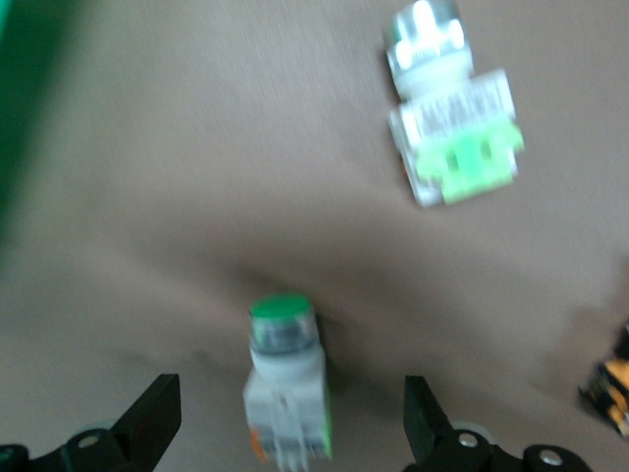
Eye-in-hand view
<question>Q: distance between pixel 49,378 and the white-silver green button at 285,379 (cm)?</question>
<answer>about 12.0 centimeters</answer>
<question>Along the viewing direction, how far away is the white-silver green button at 285,379 (cm)?</question>
<answer>about 14.6 centimeters</answer>
<question>what is distance of pixel 423,16 to the camera
Report lengths in cm.</question>
<answer>about 12.5 centimeters</answer>
<question>How far away does pixel 596,360 sit from the point where this was shot (cm)?</question>
<answer>about 17.5 centimeters</answer>
<question>Determine the distance from pixel 596,360 to pixel 423,16. Report lengths in cm.</question>
<answer>about 16.8 centimeters</answer>
<question>How far are pixel 185,453 and pixel 142,194 from each other (cm)?</question>
<answer>about 12.9 centimeters</answer>
